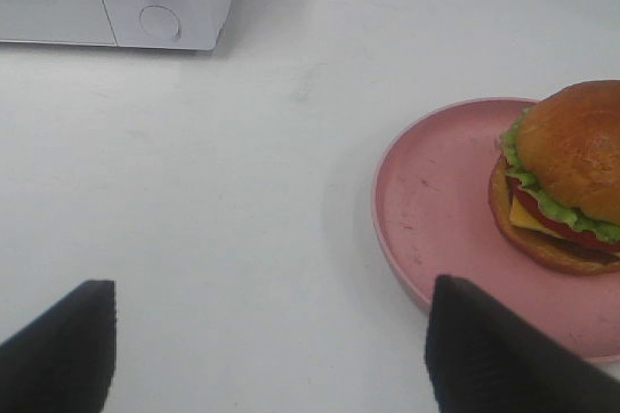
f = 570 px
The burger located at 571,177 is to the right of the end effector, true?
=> Yes
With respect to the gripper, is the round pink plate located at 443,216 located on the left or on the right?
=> right
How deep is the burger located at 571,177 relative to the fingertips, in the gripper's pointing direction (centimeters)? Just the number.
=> 20
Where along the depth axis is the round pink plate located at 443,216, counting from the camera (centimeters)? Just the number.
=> 41
